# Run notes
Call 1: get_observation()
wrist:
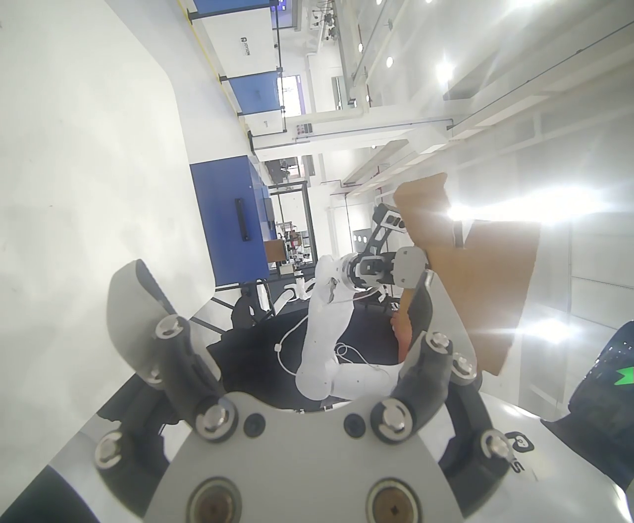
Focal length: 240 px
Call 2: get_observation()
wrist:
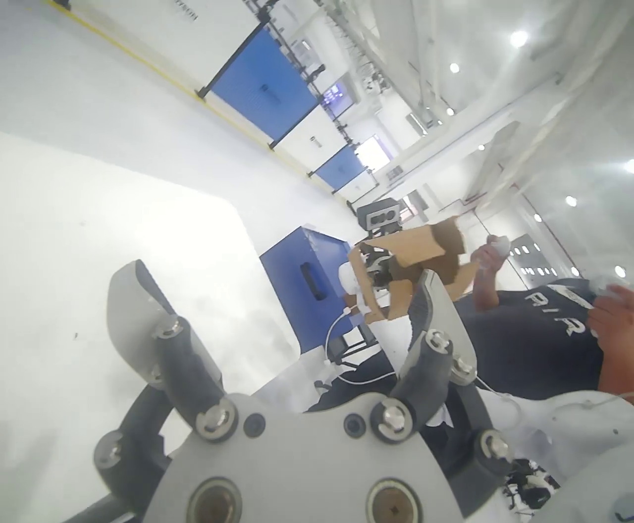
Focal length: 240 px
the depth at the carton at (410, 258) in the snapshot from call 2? About 20.4 cm from the camera.
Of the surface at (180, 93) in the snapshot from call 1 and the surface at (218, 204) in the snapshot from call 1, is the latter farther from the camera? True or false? false
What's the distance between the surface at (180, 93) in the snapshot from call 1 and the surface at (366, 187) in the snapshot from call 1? That's roughly 632.3 cm.
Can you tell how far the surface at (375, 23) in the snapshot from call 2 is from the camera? The camera is 481.9 cm from the surface at (375, 23) in the snapshot from call 2.
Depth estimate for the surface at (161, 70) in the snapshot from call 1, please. That's 54.7 cm.
